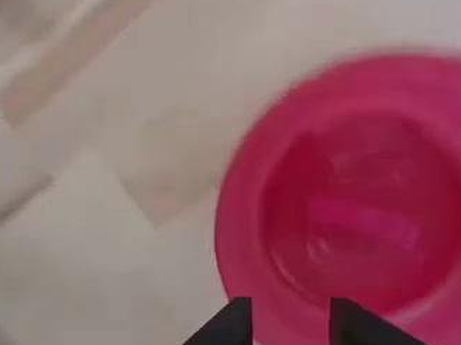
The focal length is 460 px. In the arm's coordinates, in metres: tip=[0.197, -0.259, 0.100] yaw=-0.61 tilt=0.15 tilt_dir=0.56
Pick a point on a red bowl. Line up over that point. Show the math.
Red bowl: at (399, 195)
Where the gripper would land: (257, 236)
Gap right in the picture ≈ 0.063 m
Gap up in the picture ≈ 0.020 m
Picture right, in the arm's axes = (cos(yaw), sin(yaw)) = (cos(-0.61), sin(-0.61)) = (0.820, -0.573)
Picture up, in the arm's axes = (-sin(yaw), cos(yaw)) = (0.573, 0.820)
Move = gap right × picture right + gap up × picture up = 0.063 × (0.820, -0.573) + 0.020 × (0.573, 0.820) = (0.063, -0.020) m
New position = tip + move = (0.197, -0.259) + (0.063, -0.020) = (0.260, -0.279) m
Length of the move = √(0.063² + (-0.020)²) = 0.066 m
Lined up before moving (within 0.02 m)? 0.066 ≥ 0.02, so no
